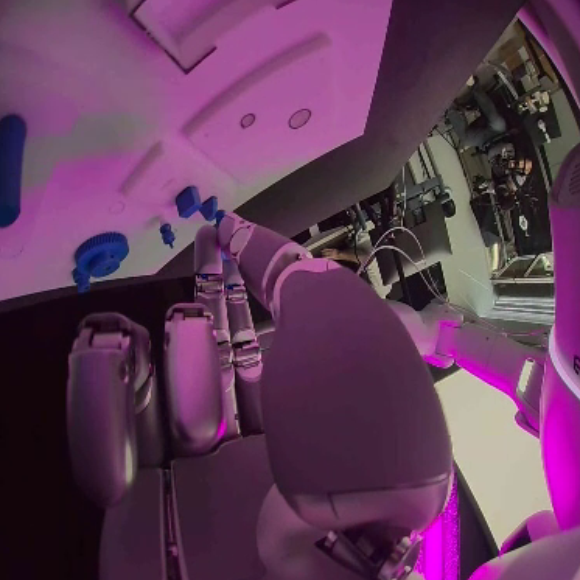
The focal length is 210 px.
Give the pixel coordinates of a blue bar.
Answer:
(8, 170)

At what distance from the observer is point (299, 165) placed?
0.258 metres

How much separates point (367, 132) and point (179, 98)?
246 millimetres

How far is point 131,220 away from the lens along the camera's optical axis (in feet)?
0.551

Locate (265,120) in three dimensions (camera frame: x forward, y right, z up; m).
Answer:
(0.148, -0.018, 0.110)

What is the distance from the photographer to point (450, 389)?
2.072m

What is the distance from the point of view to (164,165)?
13.5 cm

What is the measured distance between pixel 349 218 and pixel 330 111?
150.7cm

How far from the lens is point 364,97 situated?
172 mm

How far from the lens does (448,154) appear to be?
2.171 metres

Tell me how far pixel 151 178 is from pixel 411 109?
1.036 ft

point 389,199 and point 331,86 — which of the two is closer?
point 331,86

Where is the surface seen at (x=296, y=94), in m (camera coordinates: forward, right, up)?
(0.134, 0.006, 0.119)

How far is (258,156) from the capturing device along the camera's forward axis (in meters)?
0.194

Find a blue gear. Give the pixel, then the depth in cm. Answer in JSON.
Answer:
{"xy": [100, 257], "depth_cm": 15.9}

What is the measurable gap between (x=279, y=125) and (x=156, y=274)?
33.1 centimetres

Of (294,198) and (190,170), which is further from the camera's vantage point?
(294,198)

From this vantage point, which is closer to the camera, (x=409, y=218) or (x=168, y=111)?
(x=168, y=111)

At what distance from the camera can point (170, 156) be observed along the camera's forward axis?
13.2cm
